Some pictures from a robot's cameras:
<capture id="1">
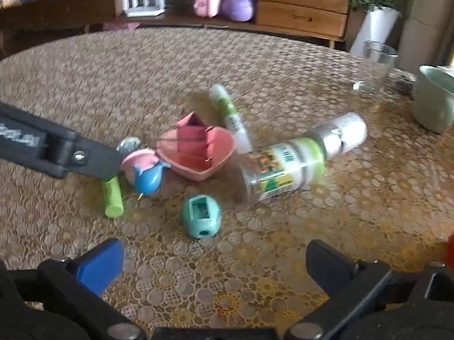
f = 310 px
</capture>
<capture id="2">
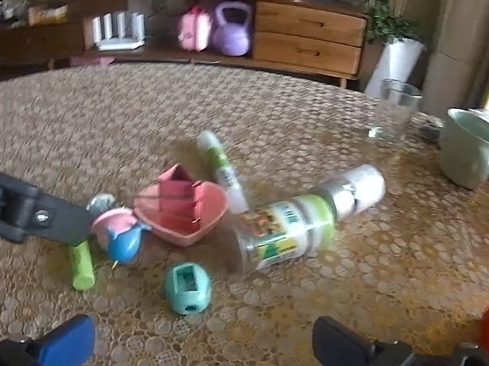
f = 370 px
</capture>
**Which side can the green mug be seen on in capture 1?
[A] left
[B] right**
B

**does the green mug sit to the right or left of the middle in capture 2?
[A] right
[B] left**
A

